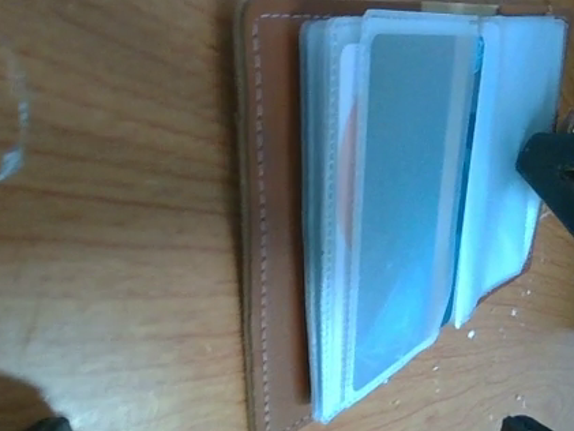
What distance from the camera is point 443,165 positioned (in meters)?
0.144

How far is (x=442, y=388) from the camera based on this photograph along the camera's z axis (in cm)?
20.5

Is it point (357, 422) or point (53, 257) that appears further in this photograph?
point (357, 422)

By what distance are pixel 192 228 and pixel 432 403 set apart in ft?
0.462

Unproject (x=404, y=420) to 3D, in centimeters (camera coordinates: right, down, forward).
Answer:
(4.2, 7.4, 18.8)

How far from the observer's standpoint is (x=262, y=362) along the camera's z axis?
4.88 inches

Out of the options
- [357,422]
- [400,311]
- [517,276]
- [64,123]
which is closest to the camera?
[64,123]

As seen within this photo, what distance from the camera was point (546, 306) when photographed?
27.5cm

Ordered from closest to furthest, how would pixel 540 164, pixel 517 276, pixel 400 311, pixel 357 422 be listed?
pixel 400 311, pixel 357 422, pixel 540 164, pixel 517 276

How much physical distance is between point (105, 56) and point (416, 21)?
0.224 feet

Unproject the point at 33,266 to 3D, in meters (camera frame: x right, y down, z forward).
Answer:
(-0.041, 0.008, 0.084)

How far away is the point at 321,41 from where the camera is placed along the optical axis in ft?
0.337

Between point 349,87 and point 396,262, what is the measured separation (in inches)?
1.90

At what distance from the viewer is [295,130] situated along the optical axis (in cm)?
11.1

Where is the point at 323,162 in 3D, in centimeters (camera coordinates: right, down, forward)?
(0.7, -1.0, 11.0)

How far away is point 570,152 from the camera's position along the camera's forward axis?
0.183 metres

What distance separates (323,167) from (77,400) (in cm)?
6.5

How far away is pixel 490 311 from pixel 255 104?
16.1 centimetres

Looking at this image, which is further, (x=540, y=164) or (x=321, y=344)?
(x=540, y=164)

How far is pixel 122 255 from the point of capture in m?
0.096

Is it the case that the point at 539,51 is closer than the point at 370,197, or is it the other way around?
the point at 370,197

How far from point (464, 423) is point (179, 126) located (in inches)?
7.71

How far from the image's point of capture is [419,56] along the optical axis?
12.3 cm
